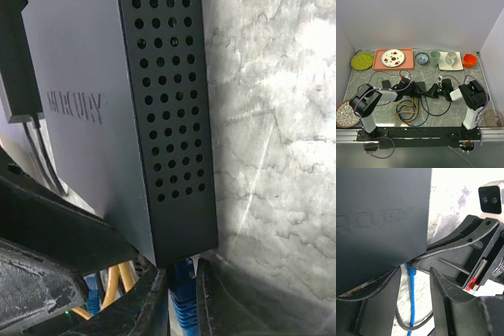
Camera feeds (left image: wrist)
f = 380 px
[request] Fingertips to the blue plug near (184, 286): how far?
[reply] 0.3 in
